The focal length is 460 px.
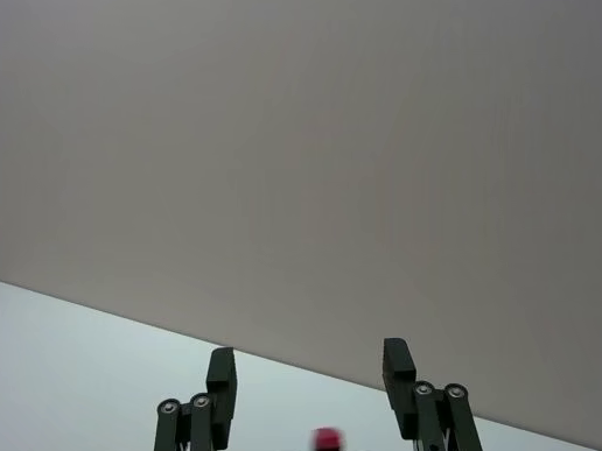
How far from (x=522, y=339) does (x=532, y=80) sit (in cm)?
21.1

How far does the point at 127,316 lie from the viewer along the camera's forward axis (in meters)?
0.641

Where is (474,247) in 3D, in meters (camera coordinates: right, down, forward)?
(0.145, 0.019, 0.384)

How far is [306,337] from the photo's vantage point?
0.503m

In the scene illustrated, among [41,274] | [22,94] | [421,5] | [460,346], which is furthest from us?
[41,274]

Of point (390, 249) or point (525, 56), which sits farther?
point (390, 249)

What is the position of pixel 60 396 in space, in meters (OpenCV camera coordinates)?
(-0.261, 0.186, 0.493)

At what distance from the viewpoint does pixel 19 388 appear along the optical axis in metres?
0.509

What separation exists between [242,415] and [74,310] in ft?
1.140

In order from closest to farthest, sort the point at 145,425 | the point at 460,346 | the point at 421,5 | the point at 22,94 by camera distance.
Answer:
1. the point at 421,5
2. the point at 460,346
3. the point at 145,425
4. the point at 22,94

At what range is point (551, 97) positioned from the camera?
324 millimetres

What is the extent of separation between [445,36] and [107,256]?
50.2 cm

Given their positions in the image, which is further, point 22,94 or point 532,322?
point 22,94

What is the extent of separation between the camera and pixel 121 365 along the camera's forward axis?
0.538m

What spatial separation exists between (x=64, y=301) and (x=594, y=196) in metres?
0.684

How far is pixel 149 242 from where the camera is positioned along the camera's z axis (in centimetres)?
57.7

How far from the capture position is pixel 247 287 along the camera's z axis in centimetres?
52.2

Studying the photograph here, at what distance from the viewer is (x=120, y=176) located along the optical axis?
0.562 m

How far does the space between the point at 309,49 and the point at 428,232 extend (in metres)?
0.190

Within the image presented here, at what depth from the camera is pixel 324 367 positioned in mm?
502

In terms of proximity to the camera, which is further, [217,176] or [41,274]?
[41,274]

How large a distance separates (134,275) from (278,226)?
0.249m

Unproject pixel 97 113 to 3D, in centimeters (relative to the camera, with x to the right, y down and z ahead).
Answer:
(-24.3, -13.4, 54.6)
